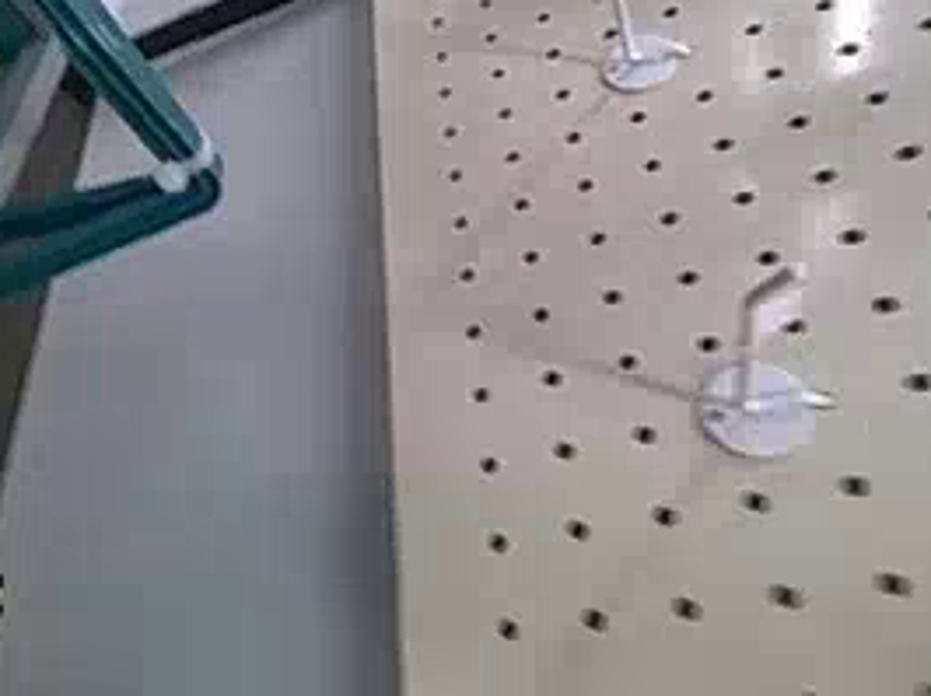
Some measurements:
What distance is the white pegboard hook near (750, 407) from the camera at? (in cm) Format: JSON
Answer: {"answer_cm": 25.5}
